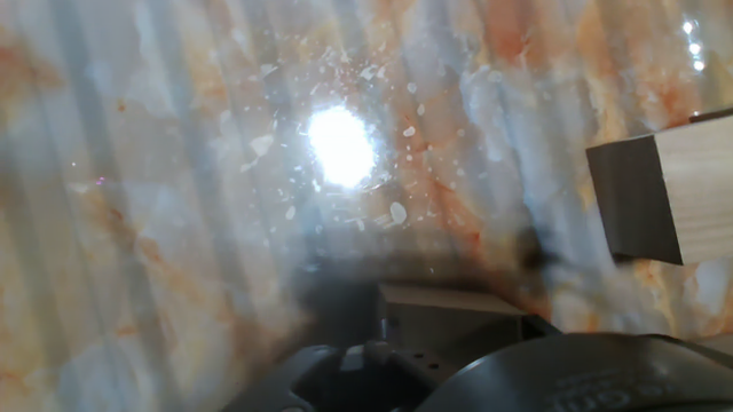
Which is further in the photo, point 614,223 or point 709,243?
point 614,223

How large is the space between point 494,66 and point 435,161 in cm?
5.9

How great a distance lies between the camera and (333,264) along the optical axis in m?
0.267

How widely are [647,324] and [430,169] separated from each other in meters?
0.146

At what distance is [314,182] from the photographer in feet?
0.871

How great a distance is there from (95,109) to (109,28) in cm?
4.1

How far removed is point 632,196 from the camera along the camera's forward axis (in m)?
0.247

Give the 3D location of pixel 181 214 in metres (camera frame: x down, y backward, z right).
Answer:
(0.003, -0.260, -0.096)

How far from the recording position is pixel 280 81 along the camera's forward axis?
26.4 cm

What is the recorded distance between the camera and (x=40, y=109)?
0.833 feet

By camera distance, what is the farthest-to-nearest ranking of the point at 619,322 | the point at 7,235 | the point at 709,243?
1. the point at 619,322
2. the point at 7,235
3. the point at 709,243

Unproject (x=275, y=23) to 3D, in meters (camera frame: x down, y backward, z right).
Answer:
(-0.094, -0.264, -0.050)

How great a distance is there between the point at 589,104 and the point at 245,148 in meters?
0.183

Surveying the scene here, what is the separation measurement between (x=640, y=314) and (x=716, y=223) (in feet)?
0.255

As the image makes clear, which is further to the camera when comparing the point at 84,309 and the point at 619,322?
the point at 619,322

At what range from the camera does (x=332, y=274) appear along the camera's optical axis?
267 mm

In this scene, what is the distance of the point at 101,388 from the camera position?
0.257 metres

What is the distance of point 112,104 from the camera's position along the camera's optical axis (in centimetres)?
25.7

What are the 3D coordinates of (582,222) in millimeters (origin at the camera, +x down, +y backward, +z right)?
(8, -279, 112)

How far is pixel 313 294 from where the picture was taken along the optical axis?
0.873 ft

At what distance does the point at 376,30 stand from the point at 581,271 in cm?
16.8

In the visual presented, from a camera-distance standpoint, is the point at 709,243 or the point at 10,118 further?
the point at 10,118

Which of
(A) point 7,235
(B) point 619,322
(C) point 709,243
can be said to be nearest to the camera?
(C) point 709,243
